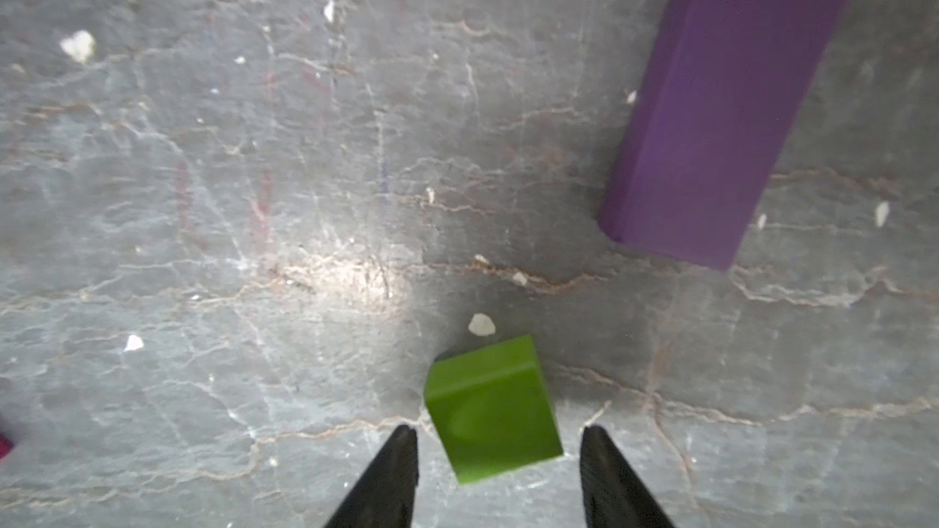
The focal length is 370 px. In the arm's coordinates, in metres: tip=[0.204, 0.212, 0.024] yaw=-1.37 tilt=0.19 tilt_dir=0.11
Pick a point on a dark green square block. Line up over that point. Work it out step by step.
Dark green square block: at (485, 387)
Going straight down, the gripper lands at: (509, 435)
Error right in the picture ≈ -0.006 m
Error up in the picture ≈ 0.014 m
Picture right, in the arm's axes = (cos(yaw), sin(yaw)) = (cos(-1.37), sin(-1.37)) = (0.199, -0.980)
Picture up, in the arm's axes = (-sin(yaw), cos(yaw)) = (0.980, 0.199)
Move = error right × picture right + error up × picture up = -0.006 × (0.199, -0.980) + 0.014 × (0.980, 0.199) = (0.013, 0.009) m
Goal = tip + move = (0.204, 0.212) + (0.013, 0.009) = (0.217, 0.221) m
Length of the move = √(0.013² + 0.009²) = 0.016 m
Lined up before the move (within 0.02 m)? 0.016 < 0.02, so yes
